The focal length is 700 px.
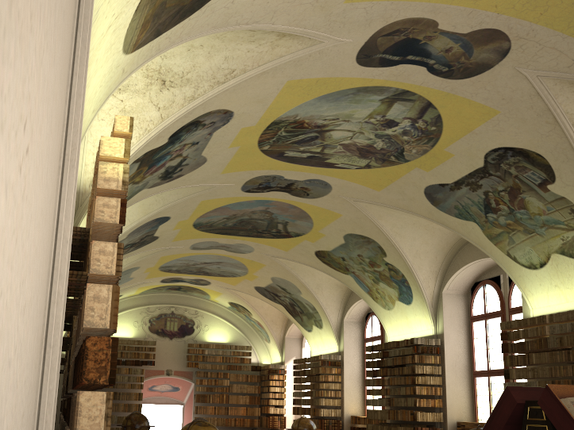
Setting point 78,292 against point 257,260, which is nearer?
point 78,292

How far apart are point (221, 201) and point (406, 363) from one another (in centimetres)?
749

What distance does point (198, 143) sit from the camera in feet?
46.0

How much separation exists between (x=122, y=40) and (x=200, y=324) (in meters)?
31.7

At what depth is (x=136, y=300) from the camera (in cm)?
3645

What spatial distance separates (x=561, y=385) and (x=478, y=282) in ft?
47.5

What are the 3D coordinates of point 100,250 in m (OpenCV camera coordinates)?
(-1.98, 0.37, 7.37)

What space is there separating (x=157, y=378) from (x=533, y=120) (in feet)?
89.2

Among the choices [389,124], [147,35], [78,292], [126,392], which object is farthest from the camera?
[126,392]

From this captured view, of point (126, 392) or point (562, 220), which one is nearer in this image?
point (562, 220)

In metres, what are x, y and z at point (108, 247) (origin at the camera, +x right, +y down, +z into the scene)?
(-1.90, 0.35, 7.40)

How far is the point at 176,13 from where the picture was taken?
7.48 meters

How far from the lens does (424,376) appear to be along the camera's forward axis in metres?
22.2

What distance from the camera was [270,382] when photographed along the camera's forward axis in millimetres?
35334

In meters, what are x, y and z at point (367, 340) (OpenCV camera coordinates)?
(3.24, 5.11, 28.68)

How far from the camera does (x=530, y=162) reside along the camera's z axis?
1467 cm

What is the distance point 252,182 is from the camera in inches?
730

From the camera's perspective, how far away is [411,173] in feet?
55.7

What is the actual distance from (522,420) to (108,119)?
7.48 m

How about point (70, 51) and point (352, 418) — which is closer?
point (70, 51)

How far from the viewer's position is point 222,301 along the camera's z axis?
36848 millimetres

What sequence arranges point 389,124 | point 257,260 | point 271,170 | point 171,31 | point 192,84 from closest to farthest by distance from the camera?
point 171,31 < point 192,84 < point 389,124 < point 271,170 < point 257,260

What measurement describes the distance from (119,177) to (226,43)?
150 inches
